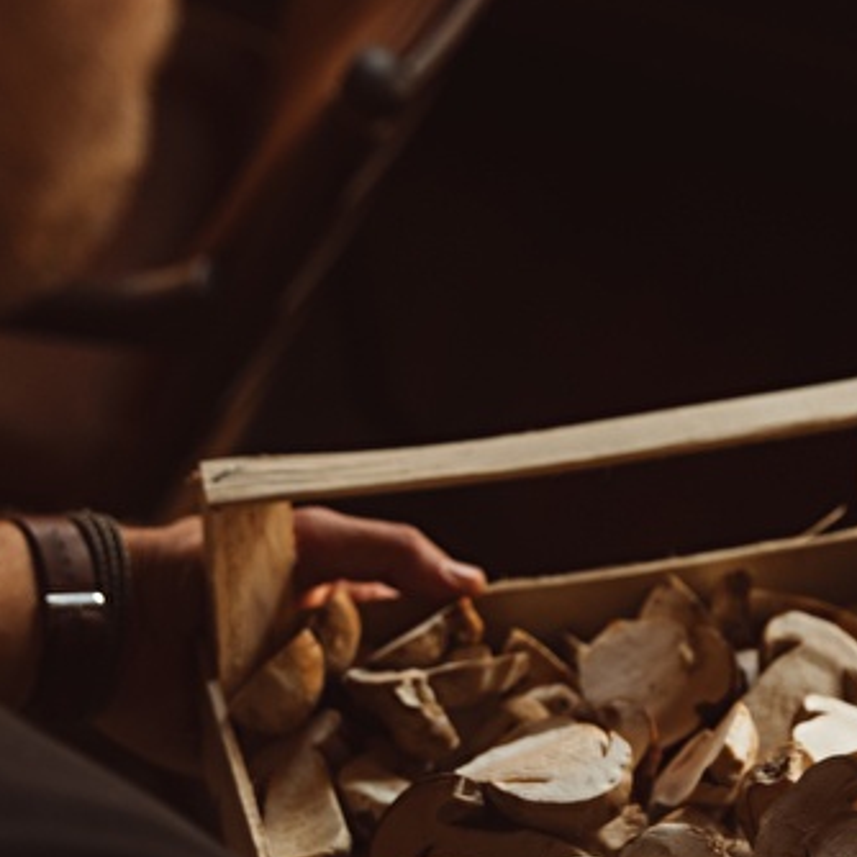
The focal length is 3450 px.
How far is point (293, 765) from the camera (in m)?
1.186
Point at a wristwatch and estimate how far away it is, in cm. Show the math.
Position in the image: (78, 611)
Edges: (75, 724), (80, 509)
Span in pixels = √((80 - 75)² + (724 - 509)²) = 215 px
Physical span ≈ 7.6 cm
Distance = focal length × physical span / span in pixels = 3450 × 7.6 / 215 = 122.0 cm
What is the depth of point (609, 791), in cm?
115.0
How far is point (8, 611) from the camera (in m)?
1.190
